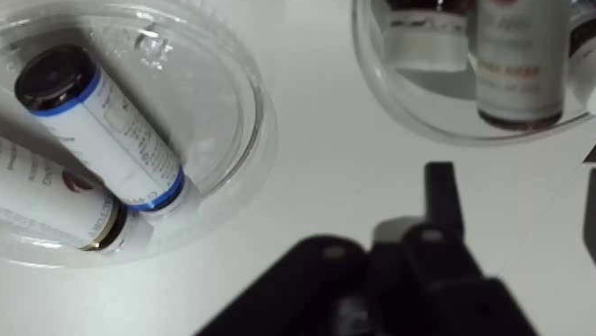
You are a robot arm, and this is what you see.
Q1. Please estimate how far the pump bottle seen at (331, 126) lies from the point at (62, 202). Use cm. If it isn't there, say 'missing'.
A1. missing

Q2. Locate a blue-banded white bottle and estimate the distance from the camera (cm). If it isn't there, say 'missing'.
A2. (114, 134), 21.6 cm

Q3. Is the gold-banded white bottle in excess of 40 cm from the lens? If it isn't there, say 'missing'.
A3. no

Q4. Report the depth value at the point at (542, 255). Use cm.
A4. 41.6 cm

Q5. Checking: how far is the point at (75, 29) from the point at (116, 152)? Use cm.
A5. 4.0 cm

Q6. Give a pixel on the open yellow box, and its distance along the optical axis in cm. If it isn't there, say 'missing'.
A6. missing

